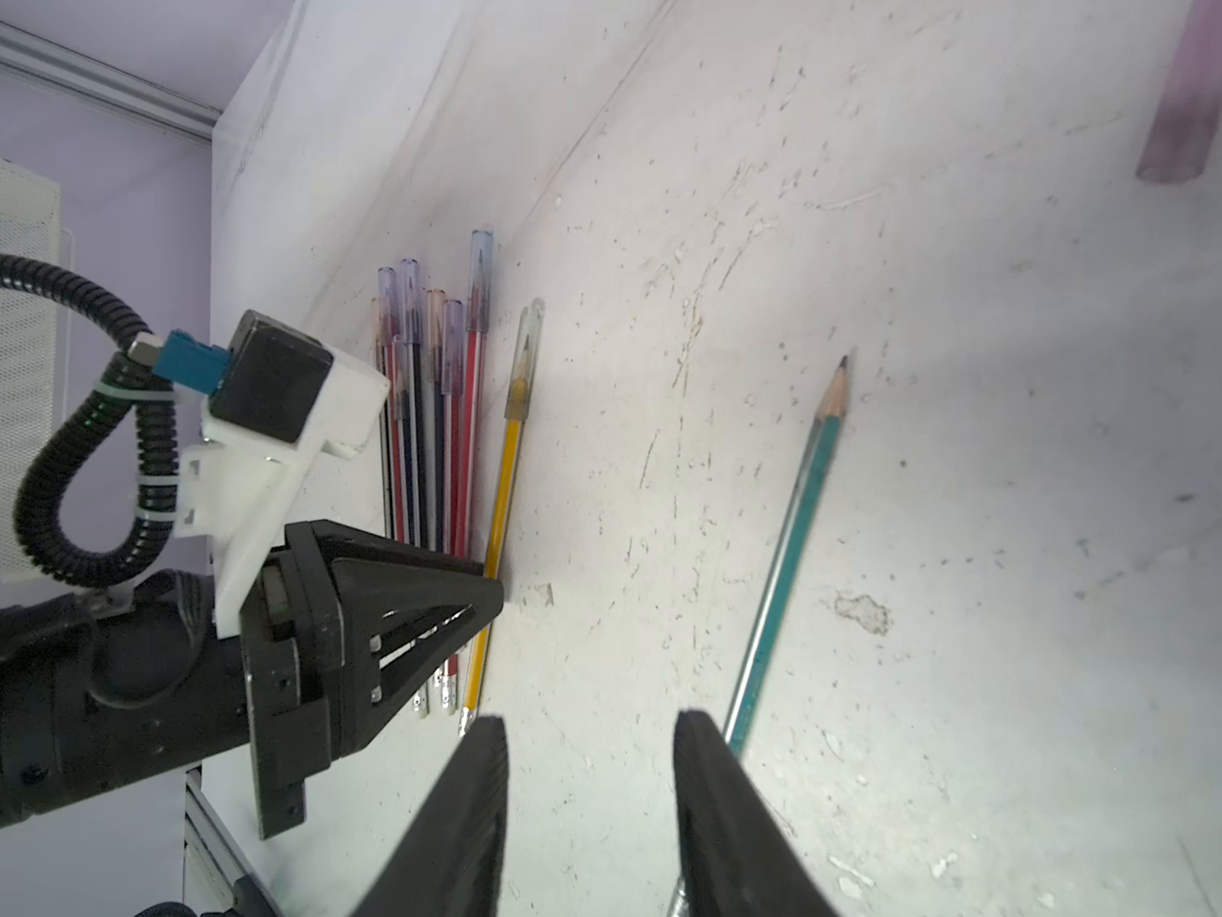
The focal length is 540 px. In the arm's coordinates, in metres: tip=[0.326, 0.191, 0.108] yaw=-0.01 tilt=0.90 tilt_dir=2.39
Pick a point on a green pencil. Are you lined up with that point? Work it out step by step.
Green pencil: pixel (784, 548)
Spot straight below the gripper: (801, 637)
Error right in the picture ~ -0.003 m
Error up in the picture ~ 0.025 m
Picture right, in the arm's axes = (cos(yaw), sin(yaw)) = (cos(-0.01), sin(-0.01)) = (1.000, -0.010)
Picture up, in the arm's axes = (-sin(yaw), cos(yaw)) = (0.010, 1.000)
Move = error right * picture right + error up * picture up = -0.003 * (1.000, -0.010) + 0.025 * (0.010, 1.000) = (-0.003, 0.025) m
Target = tip + move = (0.326, 0.191) + (-0.003, 0.025) = (0.323, 0.216) m
Distance to move = sqrt((-0.003)**2 + 0.025**2) = 0.025 m
Lined up (within 0.02 m)? 0.025 >= 0.02, so no
